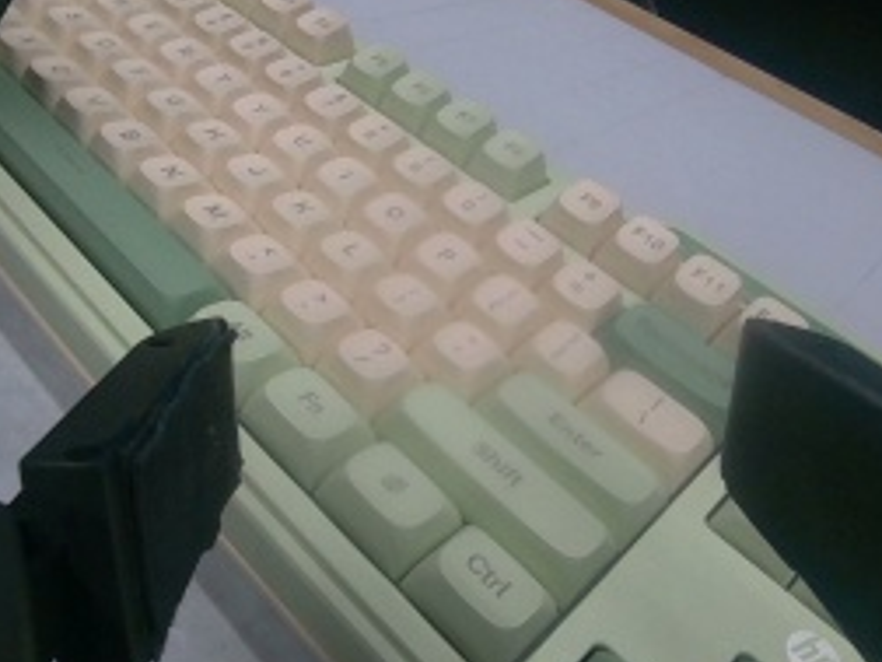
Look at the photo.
Question: A tray lid slides in from the camera's right side. Which is hidden first: the spacebar or the Ctrl key at (x=470, y=590)?
A) the Ctrl key
B) the spacebar
Answer: A

Question: Does moving the Ctrl key at (x=470, y=590) leftward, as the camera sees it, eat into the gap between it and the spacebar?
A) no
B) yes
Answer: B

Question: If you crop this photo from the top edge downward, is the spacebar the last of the two to be cut away, compared with the Ctrl key at (x=470, y=590)?
A) yes
B) no
Answer: B

Question: Suppose the image were accidentally flipped left-to-right. On which side of centre would the keyboard at (x=194, y=159) then be, right or left?
A) left
B) right
Answer: B

